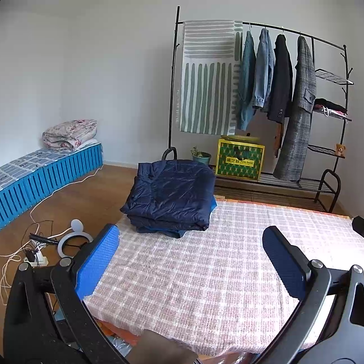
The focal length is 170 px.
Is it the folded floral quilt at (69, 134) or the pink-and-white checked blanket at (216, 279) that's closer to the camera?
The pink-and-white checked blanket.
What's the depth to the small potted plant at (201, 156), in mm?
1301 millimeters.
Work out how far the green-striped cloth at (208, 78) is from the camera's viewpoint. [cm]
107.0 centimeters.
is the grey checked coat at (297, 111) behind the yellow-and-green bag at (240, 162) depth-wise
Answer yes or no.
No.
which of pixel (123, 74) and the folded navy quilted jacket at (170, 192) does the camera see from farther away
Pixel (123, 74).
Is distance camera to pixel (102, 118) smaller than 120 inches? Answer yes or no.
Yes.
